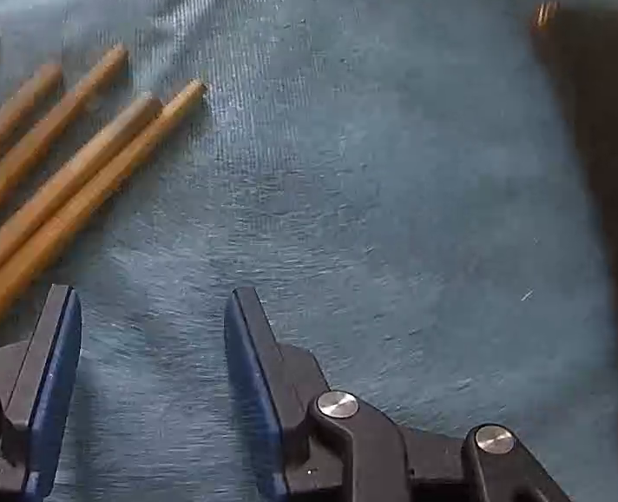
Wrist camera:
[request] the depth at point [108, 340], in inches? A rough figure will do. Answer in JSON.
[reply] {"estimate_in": 5}
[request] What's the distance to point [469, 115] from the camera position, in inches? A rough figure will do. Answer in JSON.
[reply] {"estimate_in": 6}
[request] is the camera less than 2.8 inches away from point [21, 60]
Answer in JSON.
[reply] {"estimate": false}
